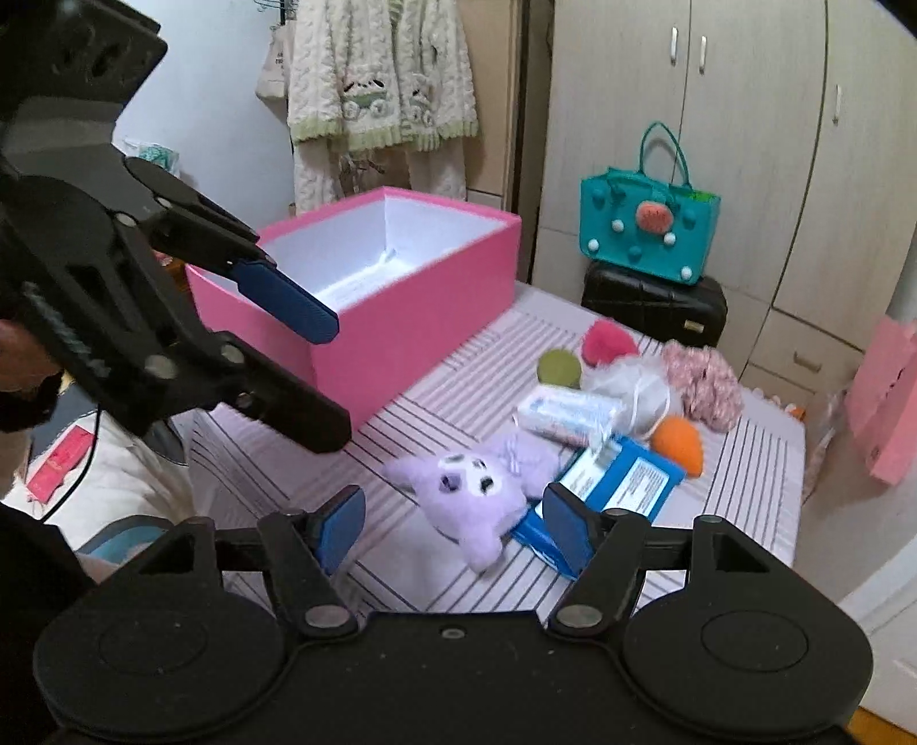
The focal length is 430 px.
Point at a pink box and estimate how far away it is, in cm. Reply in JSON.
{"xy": [415, 273], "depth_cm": 32.6}
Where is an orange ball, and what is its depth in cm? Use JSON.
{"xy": [676, 438], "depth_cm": 30.2}
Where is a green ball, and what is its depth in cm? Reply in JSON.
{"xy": [559, 365], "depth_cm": 36.1}
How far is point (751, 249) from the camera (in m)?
0.834
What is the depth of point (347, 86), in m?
0.819
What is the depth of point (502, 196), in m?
1.266
